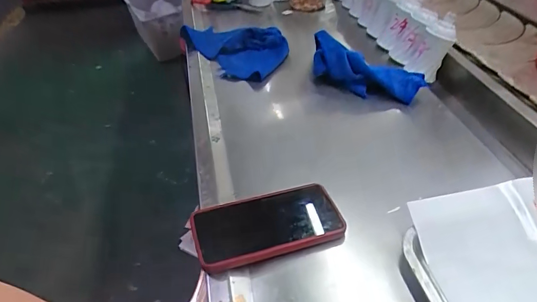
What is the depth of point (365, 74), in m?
0.68
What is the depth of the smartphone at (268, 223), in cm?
45.2
